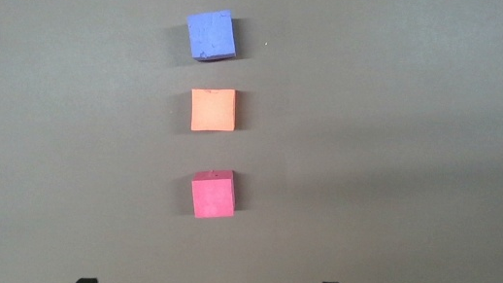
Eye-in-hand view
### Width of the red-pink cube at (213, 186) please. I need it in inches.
Approx. 2.4 in

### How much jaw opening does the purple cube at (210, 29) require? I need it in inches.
Approx. 2.4 in

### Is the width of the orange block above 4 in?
No

